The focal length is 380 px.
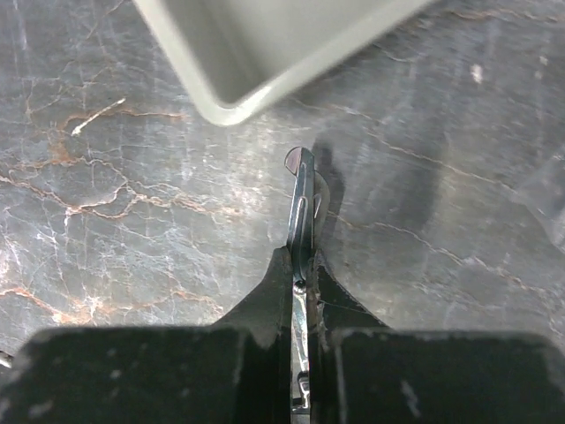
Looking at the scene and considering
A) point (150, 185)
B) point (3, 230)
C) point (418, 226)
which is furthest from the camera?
point (3, 230)

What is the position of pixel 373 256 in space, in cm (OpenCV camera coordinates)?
(3.7, 1.8, 15.4)

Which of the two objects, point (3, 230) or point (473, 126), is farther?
point (3, 230)

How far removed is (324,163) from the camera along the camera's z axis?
150 mm

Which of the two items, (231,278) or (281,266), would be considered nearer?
(281,266)

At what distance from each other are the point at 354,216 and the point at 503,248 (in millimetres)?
57

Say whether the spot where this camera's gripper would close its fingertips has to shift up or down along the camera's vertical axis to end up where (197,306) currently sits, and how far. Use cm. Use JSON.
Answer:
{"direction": "down", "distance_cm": 2.8}

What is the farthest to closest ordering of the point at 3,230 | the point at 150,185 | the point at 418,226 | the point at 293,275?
1. the point at 3,230
2. the point at 150,185
3. the point at 418,226
4. the point at 293,275

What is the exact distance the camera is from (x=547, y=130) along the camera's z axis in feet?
0.41

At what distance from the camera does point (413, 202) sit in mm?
144

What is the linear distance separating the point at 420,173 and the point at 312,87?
0.05 meters

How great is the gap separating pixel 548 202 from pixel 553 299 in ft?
0.13

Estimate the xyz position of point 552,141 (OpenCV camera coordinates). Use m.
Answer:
(0.092, -0.024, 0.124)

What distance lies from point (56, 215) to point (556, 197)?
0.22 meters

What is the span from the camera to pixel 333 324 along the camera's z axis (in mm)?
76

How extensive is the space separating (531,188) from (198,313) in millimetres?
152

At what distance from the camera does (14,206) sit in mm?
202

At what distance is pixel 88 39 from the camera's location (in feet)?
0.54

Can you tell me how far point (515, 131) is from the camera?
5.00 inches

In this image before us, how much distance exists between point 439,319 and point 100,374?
148 mm

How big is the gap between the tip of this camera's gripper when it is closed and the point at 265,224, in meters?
0.02

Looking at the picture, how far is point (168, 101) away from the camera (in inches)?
6.36

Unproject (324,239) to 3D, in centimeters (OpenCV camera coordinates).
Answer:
(1.8, 1.2, 15.8)

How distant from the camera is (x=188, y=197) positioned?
0.17 m

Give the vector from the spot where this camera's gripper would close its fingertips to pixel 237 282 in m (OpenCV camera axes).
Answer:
(-0.028, 0.015, 0.027)

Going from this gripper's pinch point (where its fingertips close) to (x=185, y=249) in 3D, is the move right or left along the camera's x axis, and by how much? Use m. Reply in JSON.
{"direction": "left", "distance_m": 0.052}

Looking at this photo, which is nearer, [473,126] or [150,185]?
[473,126]
